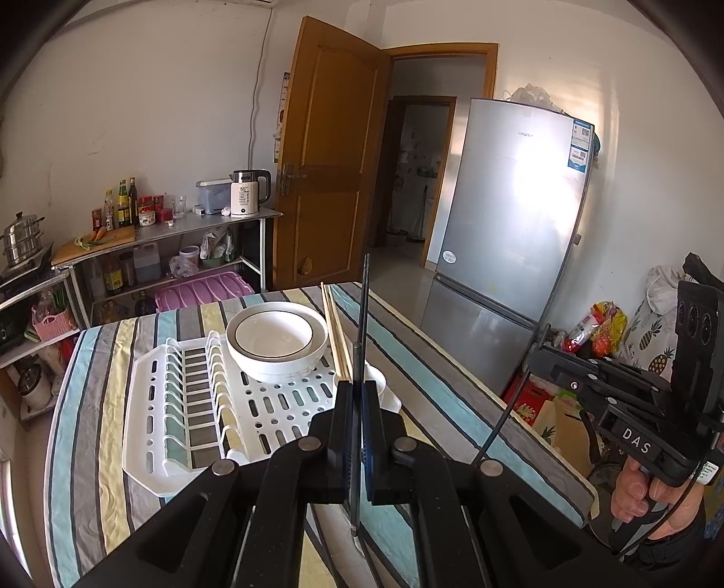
Check: the spot at pixel column 422, row 288 nearer than 500 centimetres to camera? Return a boolean.
Answer: True
How far would I have to move to get from the spot at pixel column 563, row 408 to the spot at pixel column 437, row 165 in a straight line? Round it. Don't use digits.
Answer: Three hundred fifty-seven centimetres
Distance of the spot at pixel column 411, row 378 from the lens? Round it. Don't use digits.
Answer: Forty-seven centimetres
